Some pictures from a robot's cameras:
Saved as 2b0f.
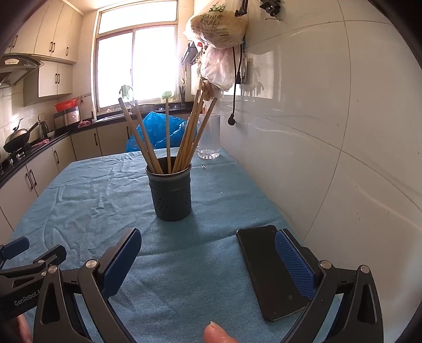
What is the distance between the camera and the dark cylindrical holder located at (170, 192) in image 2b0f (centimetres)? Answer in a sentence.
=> Looking through the camera, the dark cylindrical holder located at (170, 192) in image 2b0f is about 26.4 centimetres away.
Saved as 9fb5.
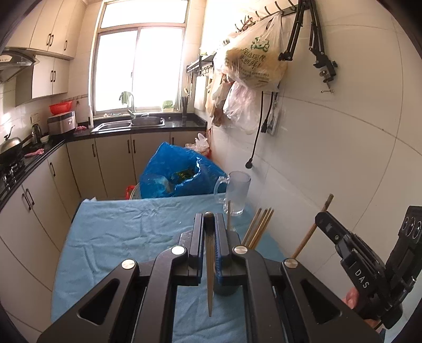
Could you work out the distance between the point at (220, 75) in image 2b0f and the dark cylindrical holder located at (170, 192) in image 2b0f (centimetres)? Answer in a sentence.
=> A string stretched from the point at (220, 75) in image 2b0f to the dark cylindrical holder located at (170, 192) in image 2b0f would measure 67.1 centimetres.
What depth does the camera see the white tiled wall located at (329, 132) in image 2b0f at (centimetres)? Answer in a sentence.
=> The white tiled wall located at (329, 132) in image 2b0f lies at roughly 26.4 centimetres from the camera.
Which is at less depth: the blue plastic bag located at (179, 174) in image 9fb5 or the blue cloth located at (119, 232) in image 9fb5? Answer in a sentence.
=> Out of the blue plastic bag located at (179, 174) in image 9fb5 and the blue cloth located at (119, 232) in image 9fb5, closest to the camera is the blue cloth.
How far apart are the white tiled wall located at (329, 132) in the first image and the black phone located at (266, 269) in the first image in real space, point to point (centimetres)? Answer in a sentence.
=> The black phone located at (266, 269) in the first image lies at a distance from the white tiled wall located at (329, 132) in the first image of about 30.3 centimetres.
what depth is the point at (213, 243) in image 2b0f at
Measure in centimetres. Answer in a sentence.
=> Along the camera's viewing axis, the point at (213, 243) in image 2b0f is 25.3 centimetres out.
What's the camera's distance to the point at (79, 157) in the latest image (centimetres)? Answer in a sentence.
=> The point at (79, 157) in the latest image lies at roughly 121.6 centimetres from the camera.
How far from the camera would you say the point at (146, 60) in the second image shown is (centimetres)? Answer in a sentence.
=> From where the picture was taken, the point at (146, 60) in the second image shown is about 148.0 centimetres away.
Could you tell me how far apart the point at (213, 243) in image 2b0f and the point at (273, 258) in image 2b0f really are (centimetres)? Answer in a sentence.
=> The Euclidean distance from the point at (213, 243) in image 2b0f to the point at (273, 258) in image 2b0f measures 9.9 centimetres.
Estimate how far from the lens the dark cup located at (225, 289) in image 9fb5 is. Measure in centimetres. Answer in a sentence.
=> The distance between the camera and the dark cup located at (225, 289) in image 9fb5 comes out to 30.4 centimetres.
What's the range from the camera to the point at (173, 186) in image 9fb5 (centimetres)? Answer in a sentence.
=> Relative to the camera, the point at (173, 186) in image 9fb5 sits at a depth of 88.8 centimetres.
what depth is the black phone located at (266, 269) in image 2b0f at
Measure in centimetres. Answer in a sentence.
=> The distance between the camera and the black phone located at (266, 269) in image 2b0f comes out to 19.7 centimetres.
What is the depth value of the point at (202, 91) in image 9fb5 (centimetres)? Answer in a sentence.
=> The point at (202, 91) in image 9fb5 lies at roughly 143.2 centimetres from the camera.
